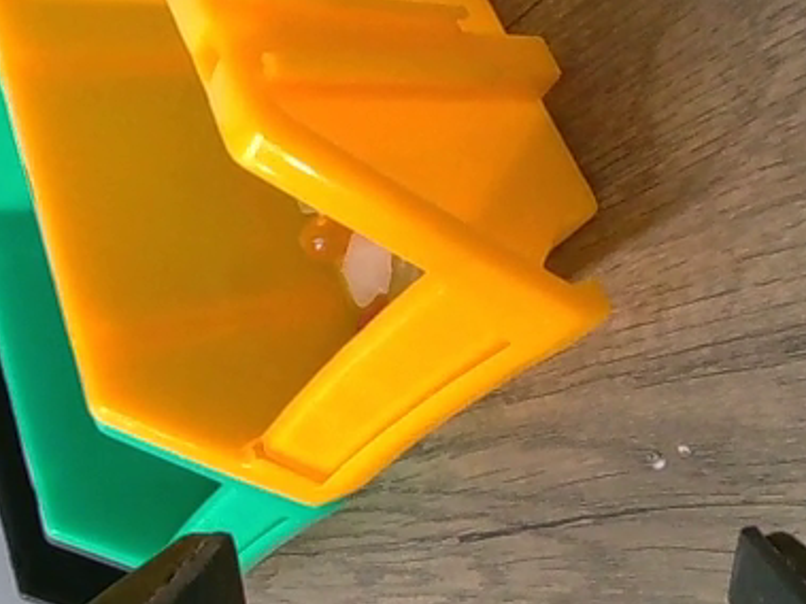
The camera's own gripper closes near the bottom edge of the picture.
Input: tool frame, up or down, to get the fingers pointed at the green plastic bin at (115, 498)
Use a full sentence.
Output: In the tool frame, the vertical direction toward the green plastic bin at (115, 498) is down.
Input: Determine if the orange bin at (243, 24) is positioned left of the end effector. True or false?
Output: true
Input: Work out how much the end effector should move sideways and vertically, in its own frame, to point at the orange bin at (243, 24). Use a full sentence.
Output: The in-plane displacement from the gripper axis to the orange bin at (243, 24) amounts to 3.8 centimetres left and 5.3 centimetres up.
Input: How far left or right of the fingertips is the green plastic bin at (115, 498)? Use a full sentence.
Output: Measured sideways from the fingers, the position of the green plastic bin at (115, 498) is 13.5 centimetres left.
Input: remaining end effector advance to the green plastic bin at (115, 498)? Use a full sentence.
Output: Along the gripper's pointing direction, the green plastic bin at (115, 498) lies ahead of the fingertips by 16.8 centimetres.
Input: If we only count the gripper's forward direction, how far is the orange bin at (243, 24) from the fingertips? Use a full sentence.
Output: Along the gripper's pointing direction, the orange bin at (243, 24) lies ahead of the fingertips by 6.0 centimetres.
